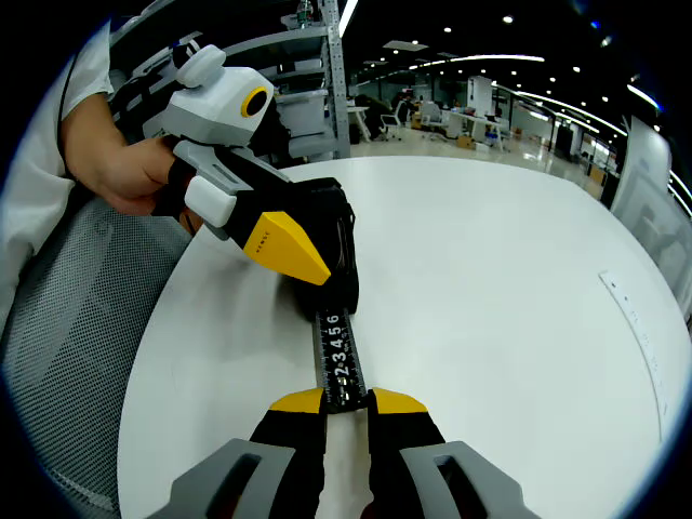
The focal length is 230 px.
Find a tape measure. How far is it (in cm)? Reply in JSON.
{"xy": [335, 345], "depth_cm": 14.0}
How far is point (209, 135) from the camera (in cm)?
10.5
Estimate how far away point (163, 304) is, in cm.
19.6
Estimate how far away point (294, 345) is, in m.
0.15
